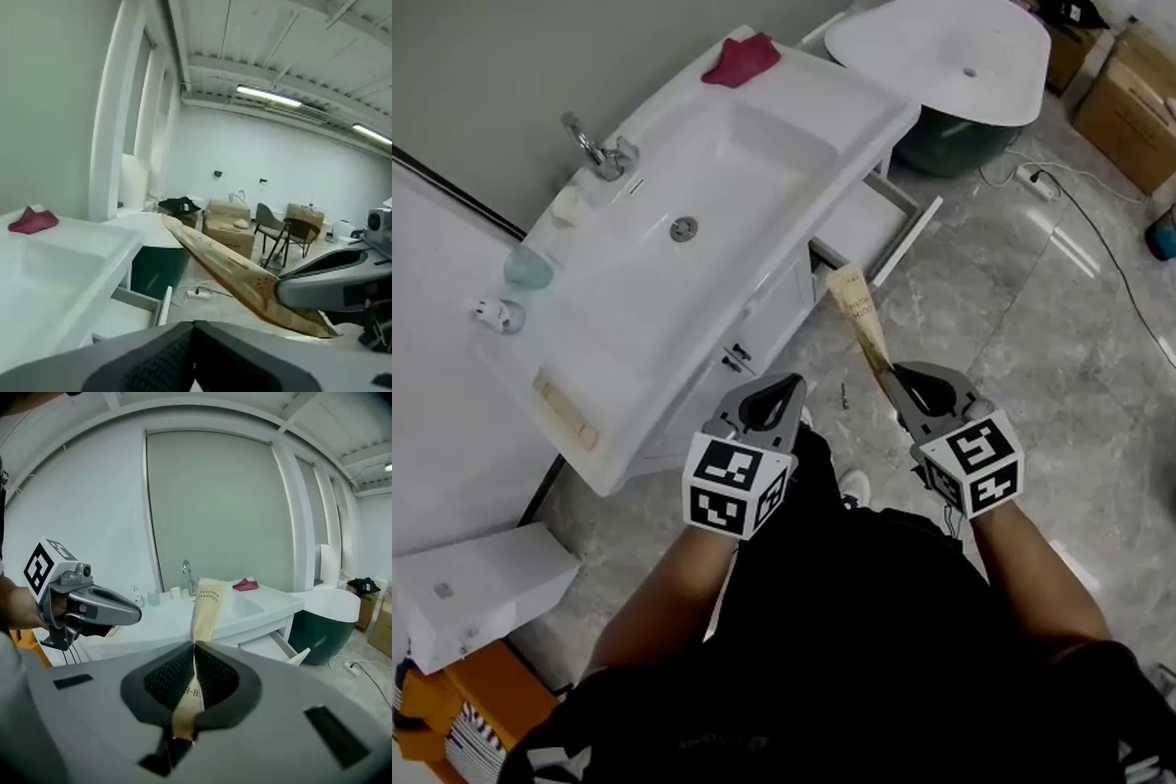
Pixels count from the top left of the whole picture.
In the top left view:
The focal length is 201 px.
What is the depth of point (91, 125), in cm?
137.2
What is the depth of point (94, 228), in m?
0.739
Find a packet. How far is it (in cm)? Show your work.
Pixel: (232, 271)
Opposite edges: (233, 294), (258, 265)
Size in pixels = √((258 − 233)² + (294 − 265)²) = 38 px
Actual size ≈ 3.6 cm
Distance from the camera = focal length × actual size / size in pixels = 201 × 3.6 / 38 = 19.0 cm
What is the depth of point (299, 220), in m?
2.612
